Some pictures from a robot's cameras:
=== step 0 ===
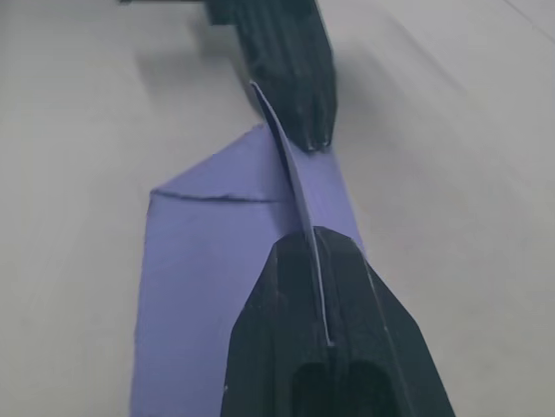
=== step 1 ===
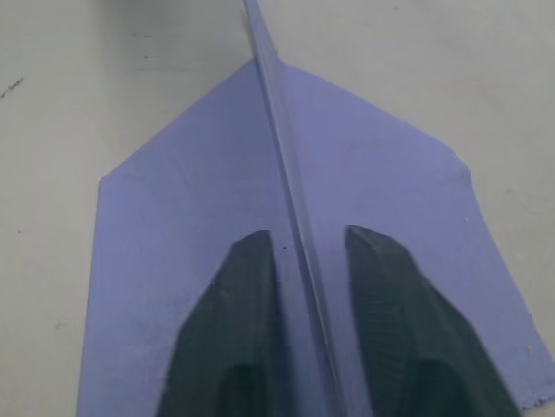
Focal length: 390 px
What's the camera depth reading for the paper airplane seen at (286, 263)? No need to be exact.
10 centimetres

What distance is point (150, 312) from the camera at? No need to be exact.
9 centimetres

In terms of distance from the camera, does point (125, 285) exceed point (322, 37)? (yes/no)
no

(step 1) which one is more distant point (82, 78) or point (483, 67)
point (483, 67)

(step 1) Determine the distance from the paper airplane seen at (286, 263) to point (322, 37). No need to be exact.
9 centimetres

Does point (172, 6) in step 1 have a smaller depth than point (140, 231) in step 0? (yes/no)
no

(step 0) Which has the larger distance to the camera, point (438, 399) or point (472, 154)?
point (472, 154)

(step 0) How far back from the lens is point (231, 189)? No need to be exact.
12 centimetres

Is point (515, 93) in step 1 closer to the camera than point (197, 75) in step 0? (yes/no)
yes

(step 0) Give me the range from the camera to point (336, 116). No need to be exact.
16 centimetres

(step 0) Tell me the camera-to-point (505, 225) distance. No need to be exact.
15 centimetres

